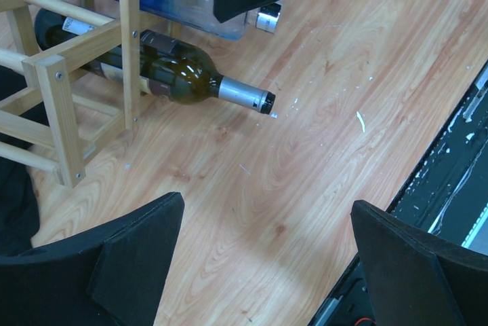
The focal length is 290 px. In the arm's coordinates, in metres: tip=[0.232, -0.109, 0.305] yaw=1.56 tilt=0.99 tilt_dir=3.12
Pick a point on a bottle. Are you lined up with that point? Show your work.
Bottle: pixel (181, 77)
Going straight down, the gripper lands at: (263, 200)
Error right in the picture: about -0.100 m
Error up in the picture: about 0.140 m
Picture right, in the arm's axes = (cos(yaw), sin(yaw)) = (cos(1.56), sin(1.56)) = (0.011, 1.000)
Picture up, in the arm's axes = (-sin(yaw), cos(yaw)) = (-1.000, 0.011)
Move = error right * picture right + error up * picture up = -0.100 * (0.011, 1.000) + 0.140 * (-1.000, 0.011) = (-0.141, -0.098) m
New position = tip + move = (0.232, -0.109) + (-0.141, -0.098) = (0.091, -0.207) m
Length of the move = sqrt((-0.141)^2 + (-0.098)^2) = 0.172 m
Lined up (within 0.02 m)? 0.172 >= 0.02, so no
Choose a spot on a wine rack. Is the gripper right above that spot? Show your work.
Wine rack: pixel (49, 67)
Going straight down, the gripper lands at: (263, 200)
Error right in the picture: about -0.152 m
Error up in the picture: about 0.089 m
Picture right, in the arm's axes = (cos(yaw), sin(yaw)) = (cos(1.56), sin(1.56)) = (0.011, 1.000)
Picture up, in the arm's axes = (-sin(yaw), cos(yaw)) = (-1.000, 0.011)
Move = error right * picture right + error up * picture up = -0.152 * (0.011, 1.000) + 0.089 * (-1.000, 0.011) = (-0.091, -0.151) m
New position = tip + move = (0.232, -0.109) + (-0.091, -0.151) = (0.141, -0.260) m
Length of the move = sqrt((-0.091)^2 + (-0.151)^2) = 0.176 m
Lined up (within 0.02 m)? 0.176 >= 0.02, so no
